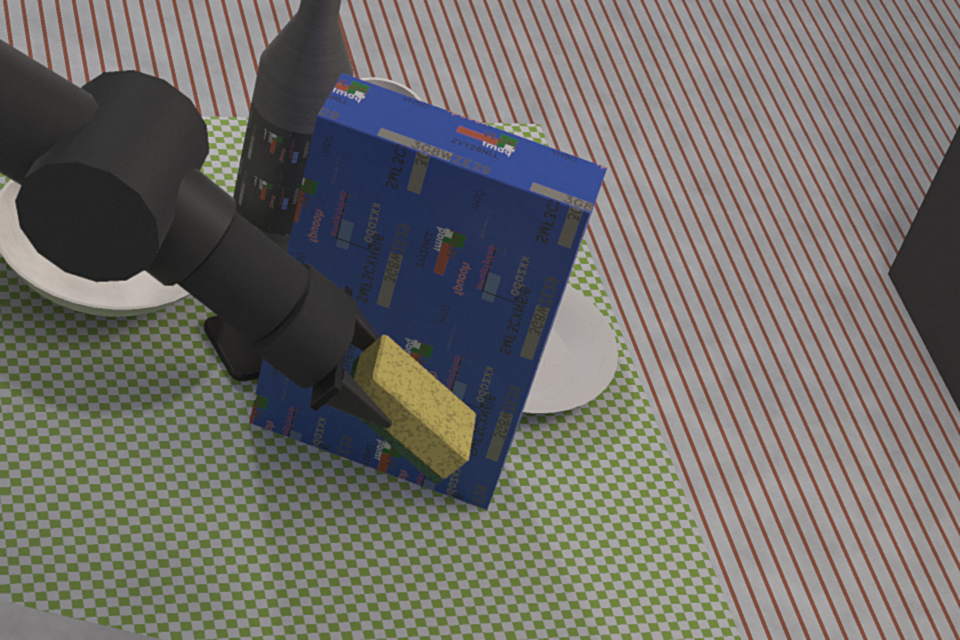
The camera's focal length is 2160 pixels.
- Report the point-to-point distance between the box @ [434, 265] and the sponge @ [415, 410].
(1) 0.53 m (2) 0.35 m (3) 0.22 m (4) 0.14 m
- 4
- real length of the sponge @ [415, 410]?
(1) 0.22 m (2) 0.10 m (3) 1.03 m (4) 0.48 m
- 2
